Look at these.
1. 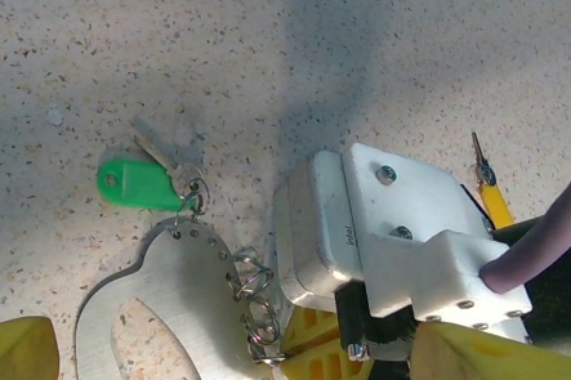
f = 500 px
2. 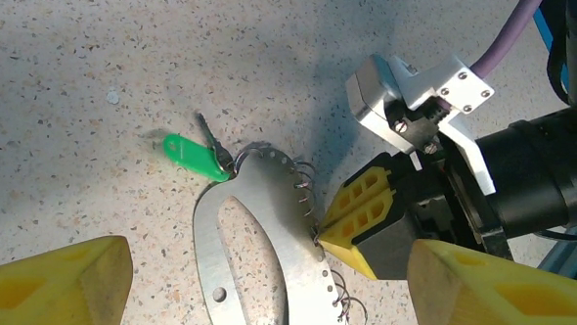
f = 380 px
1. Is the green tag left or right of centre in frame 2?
Left
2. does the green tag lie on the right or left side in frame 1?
Left
